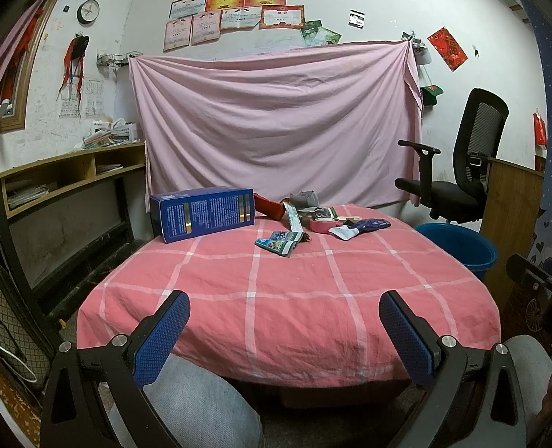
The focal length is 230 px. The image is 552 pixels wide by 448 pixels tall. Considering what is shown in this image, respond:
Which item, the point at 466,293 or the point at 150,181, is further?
the point at 150,181

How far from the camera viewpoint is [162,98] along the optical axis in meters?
1.080

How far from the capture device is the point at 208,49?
1.043 m

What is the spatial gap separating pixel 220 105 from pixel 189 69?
1.101 ft

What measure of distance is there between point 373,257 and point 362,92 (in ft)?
3.952

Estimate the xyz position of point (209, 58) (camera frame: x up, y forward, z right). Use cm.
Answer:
(102.6, 106.6, -41.6)

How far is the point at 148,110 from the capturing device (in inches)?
42.81

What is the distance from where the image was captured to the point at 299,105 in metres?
1.133

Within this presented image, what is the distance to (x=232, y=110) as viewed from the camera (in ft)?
3.701

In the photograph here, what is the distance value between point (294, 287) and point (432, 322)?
15.7 centimetres

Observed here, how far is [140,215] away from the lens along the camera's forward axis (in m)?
1.421

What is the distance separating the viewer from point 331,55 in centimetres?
102.5

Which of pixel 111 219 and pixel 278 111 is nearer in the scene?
pixel 278 111

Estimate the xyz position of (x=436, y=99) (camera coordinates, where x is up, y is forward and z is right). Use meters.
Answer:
(0.848, 1.042, 1.064)

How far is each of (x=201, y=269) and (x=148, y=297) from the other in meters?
0.082

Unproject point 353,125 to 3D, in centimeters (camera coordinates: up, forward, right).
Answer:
(58.4, 118.6, 45.4)

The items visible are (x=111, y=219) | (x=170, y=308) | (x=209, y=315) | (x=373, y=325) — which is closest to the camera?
(x=170, y=308)

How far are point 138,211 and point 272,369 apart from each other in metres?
1.600

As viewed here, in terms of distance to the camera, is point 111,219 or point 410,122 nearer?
point 410,122

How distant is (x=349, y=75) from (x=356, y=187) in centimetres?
69.5

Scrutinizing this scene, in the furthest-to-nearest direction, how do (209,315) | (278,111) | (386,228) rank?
(278,111) → (386,228) → (209,315)

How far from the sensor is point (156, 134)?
1.134 m

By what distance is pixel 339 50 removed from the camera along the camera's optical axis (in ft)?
3.294
